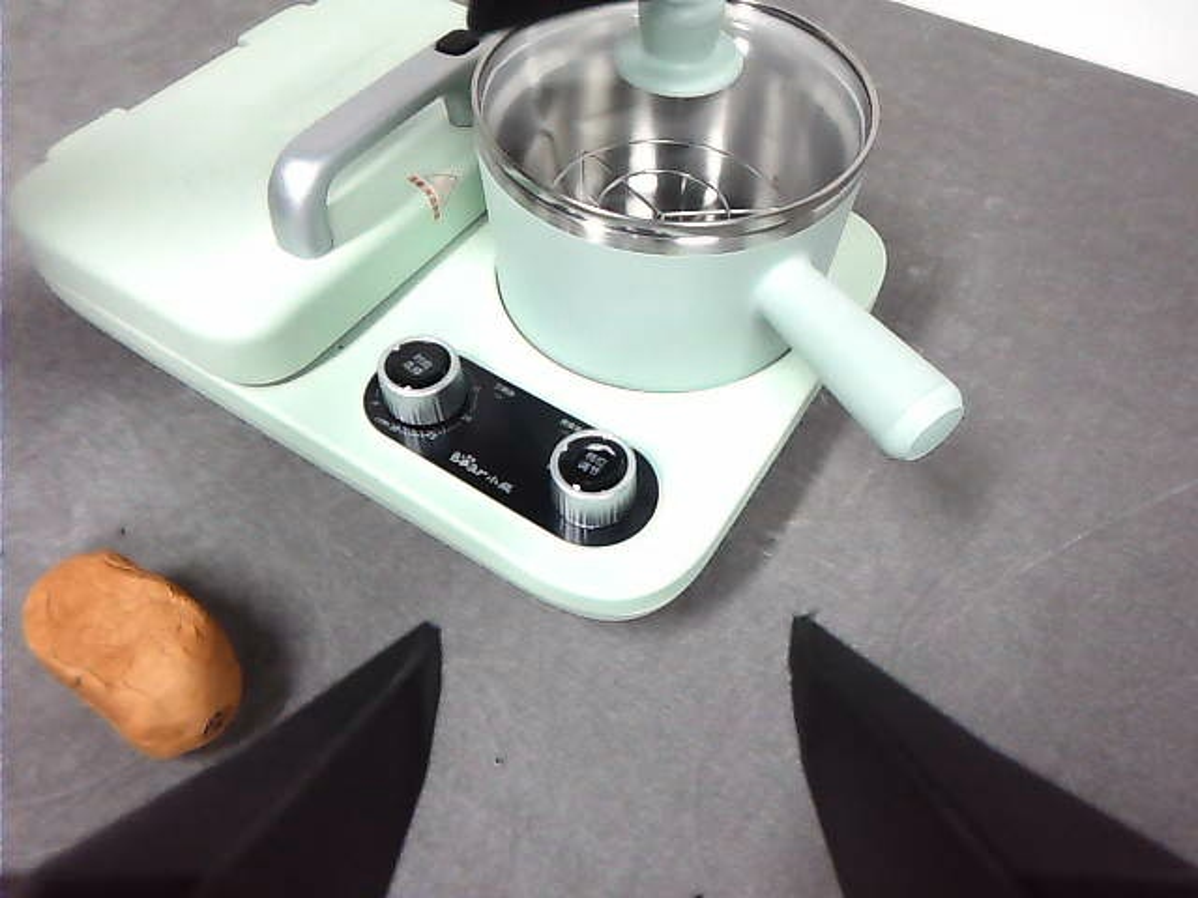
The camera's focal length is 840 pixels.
After exchanging the two side halves of this picture, would the right half contain the potato? Answer: yes
From the camera's view, to catch the knob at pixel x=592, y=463 before it topples sideways into the potato, put the support on its left or right side? Answer: left
